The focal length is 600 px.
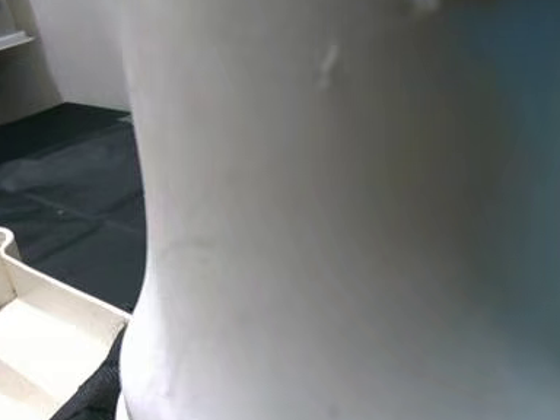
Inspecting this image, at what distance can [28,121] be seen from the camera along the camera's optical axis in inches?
32.85

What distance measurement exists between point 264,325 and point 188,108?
0.021 meters

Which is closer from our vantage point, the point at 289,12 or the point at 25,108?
the point at 289,12

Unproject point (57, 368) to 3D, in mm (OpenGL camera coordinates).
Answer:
(-120, -85, -319)

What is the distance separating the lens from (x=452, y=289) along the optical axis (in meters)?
0.053

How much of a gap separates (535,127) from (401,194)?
0.013m

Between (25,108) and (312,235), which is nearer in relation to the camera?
(312,235)

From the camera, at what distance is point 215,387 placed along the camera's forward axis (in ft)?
0.186

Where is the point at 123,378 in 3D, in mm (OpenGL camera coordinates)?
(-18, -19, -67)

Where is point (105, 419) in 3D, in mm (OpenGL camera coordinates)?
(-20, -24, -67)

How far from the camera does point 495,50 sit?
4.7cm

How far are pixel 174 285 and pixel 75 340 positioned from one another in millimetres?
305

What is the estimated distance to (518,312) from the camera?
55mm

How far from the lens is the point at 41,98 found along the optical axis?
86.8cm

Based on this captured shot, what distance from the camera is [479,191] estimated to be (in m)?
0.051

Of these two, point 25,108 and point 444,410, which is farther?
point 25,108

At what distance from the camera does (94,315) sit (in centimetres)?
33.7

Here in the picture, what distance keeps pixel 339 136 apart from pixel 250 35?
11 millimetres

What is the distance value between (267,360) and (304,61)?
27mm

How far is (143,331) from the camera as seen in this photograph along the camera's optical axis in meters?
0.065
